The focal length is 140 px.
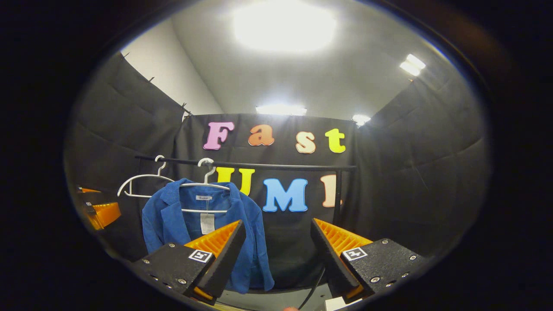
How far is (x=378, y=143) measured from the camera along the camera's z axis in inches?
33.12

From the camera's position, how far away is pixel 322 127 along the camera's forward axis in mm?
1243

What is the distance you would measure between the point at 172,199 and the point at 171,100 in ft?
4.586

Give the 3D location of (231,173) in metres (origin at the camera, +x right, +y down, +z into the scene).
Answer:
(-0.372, 0.139, 1.077)

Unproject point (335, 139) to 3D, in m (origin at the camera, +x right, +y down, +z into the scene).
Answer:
(0.530, -0.202, 1.180)

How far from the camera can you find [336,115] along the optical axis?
2.973m

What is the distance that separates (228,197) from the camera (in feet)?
1.405

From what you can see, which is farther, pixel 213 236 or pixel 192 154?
pixel 192 154

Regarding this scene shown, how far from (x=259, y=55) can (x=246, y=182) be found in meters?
2.071

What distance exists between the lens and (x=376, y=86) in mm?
1750

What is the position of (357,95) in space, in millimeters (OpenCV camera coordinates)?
(1604, -1438, 2156)

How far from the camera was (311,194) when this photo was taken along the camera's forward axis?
3.385 ft

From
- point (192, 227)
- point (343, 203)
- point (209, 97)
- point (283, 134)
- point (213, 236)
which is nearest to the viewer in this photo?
point (213, 236)

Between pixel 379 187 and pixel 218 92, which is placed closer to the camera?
pixel 379 187

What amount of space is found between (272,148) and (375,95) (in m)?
2.576

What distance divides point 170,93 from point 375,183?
8.932ft

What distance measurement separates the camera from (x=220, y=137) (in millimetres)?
1156

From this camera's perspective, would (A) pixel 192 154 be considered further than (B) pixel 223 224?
Yes

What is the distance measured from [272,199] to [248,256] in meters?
0.671

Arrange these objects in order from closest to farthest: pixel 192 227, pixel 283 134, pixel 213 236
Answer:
pixel 213 236 < pixel 192 227 < pixel 283 134

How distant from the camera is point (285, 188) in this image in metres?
1.050

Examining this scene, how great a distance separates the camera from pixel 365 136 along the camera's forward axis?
3.343 feet

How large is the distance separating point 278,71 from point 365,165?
2077mm
